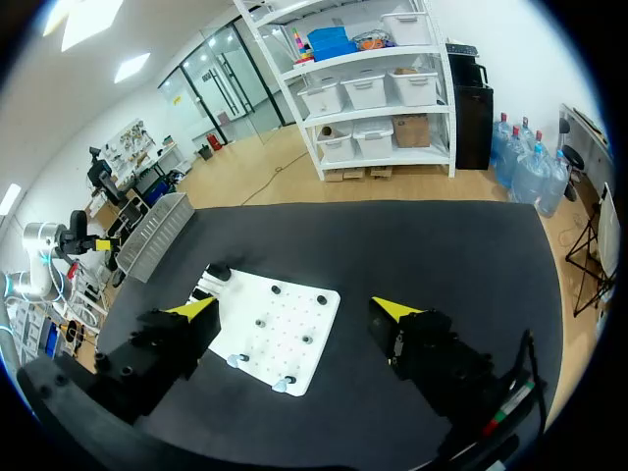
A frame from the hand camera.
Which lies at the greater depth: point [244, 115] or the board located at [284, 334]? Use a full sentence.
Of point [244, 115] and the board located at [284, 334], the camera is farther from point [244, 115].
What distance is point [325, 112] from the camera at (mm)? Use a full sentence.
The depth of point [325, 112] is 1360 mm.
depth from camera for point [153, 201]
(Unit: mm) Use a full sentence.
From the viewpoint of this photo, point [153, 201] is 3131 mm away.
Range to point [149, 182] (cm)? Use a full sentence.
Seen from the camera, point [149, 182] lies at a depth of 321.0 cm.
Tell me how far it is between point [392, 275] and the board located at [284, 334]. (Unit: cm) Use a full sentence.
The board located at [284, 334] lies at a distance from point [392, 275] of about 17.5 cm.
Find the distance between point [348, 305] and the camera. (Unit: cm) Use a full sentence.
The range from the camera to point [348, 305] is 26.7 cm.
